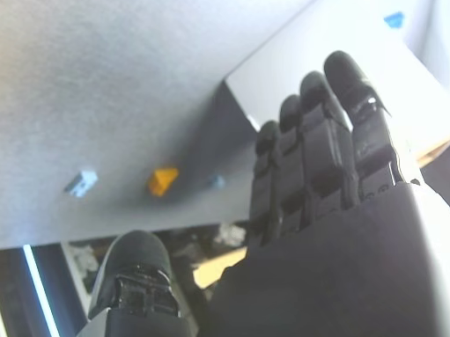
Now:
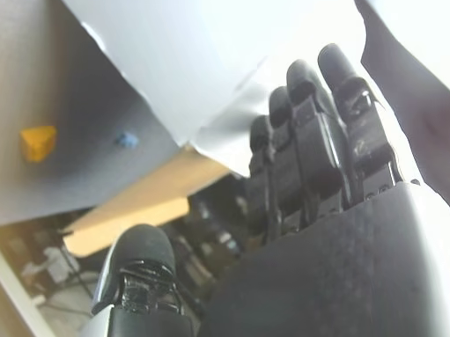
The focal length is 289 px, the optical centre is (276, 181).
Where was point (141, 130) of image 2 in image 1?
[229, 175]
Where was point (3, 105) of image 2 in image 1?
[155, 152]
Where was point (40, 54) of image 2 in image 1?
[195, 122]
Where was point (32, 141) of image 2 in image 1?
[161, 179]
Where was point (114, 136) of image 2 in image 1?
[210, 178]
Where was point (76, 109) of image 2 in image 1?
[197, 158]
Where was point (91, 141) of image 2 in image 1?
[194, 180]
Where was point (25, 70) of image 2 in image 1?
[181, 132]
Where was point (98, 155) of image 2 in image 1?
[192, 191]
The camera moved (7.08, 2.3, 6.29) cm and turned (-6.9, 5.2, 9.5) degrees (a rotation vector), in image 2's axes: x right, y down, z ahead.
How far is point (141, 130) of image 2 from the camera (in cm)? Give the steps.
Same point in image 1: (229, 175)
Lens distortion: small
Corrected for the turn = (229, 175) rotated by (6.9, -5.2, -9.5) degrees = (198, 150)
Parallax in x = 198 - 141 = 57 px
Pixels from centre = 198 - 276 = -78 px
Depth = (focal length * move right - pixels from centre * move ahead) / parallax = (289 * 7.08 - (-78) * 6.29) / 57 = (2046.12 - (-490.62)) / 57 = 2536.74 / 57 = 44.5 cm
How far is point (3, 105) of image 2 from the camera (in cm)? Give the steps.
Same point in image 1: (155, 152)
Lens distortion: too large to triangulate
Estimated depth: about 26.1 cm
